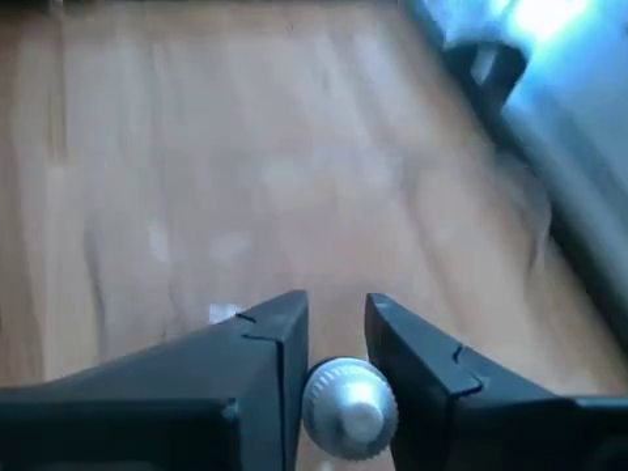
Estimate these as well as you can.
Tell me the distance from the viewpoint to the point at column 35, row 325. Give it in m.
0.210 meters.
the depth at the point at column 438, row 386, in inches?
2.5 inches.
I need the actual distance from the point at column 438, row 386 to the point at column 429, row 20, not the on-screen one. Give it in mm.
421 millimeters.
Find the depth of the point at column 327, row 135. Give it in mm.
320 millimeters.
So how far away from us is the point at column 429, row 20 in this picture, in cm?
40.7 centimeters.
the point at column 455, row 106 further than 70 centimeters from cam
Nope.
